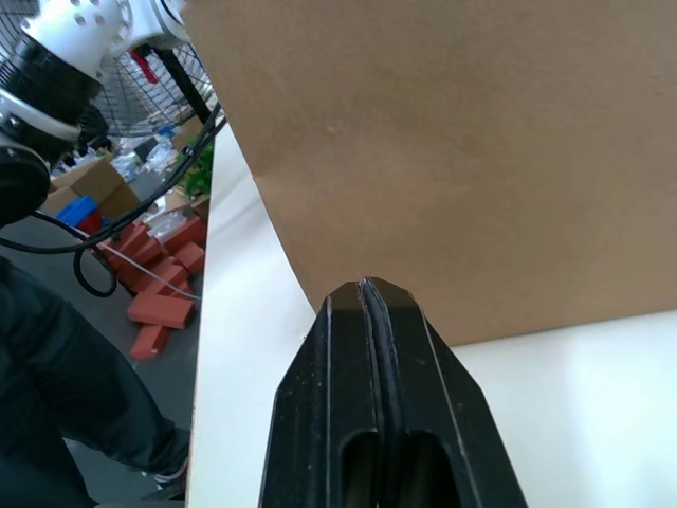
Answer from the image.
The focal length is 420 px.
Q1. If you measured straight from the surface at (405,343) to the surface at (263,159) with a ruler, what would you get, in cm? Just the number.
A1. 7.7

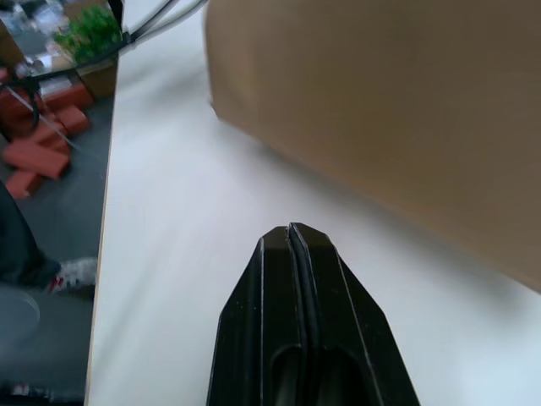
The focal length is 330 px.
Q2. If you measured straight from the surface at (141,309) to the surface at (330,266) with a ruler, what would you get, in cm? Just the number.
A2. 12.8

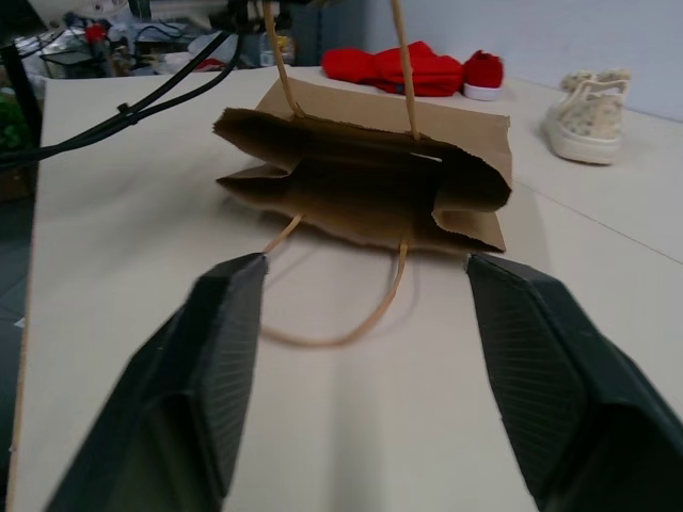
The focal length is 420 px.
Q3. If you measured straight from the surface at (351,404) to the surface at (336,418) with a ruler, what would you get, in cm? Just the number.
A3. 1.0

